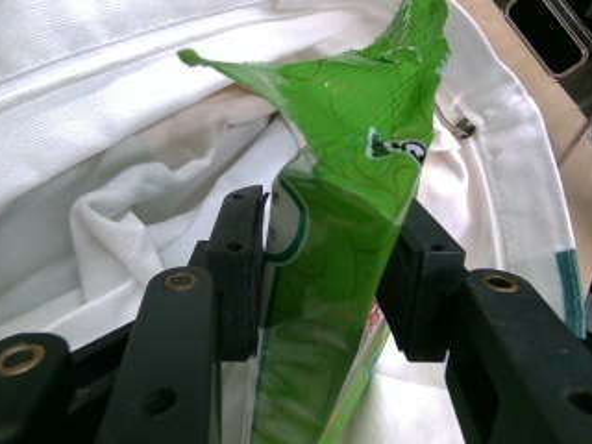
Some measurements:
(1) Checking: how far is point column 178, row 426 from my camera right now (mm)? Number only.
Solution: 47
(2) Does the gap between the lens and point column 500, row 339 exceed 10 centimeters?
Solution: no
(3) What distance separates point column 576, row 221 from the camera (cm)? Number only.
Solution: 37.9
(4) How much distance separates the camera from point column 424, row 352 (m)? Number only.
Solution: 0.085
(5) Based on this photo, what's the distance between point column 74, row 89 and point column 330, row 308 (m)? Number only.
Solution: 0.107
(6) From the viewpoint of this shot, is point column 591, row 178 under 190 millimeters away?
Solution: no
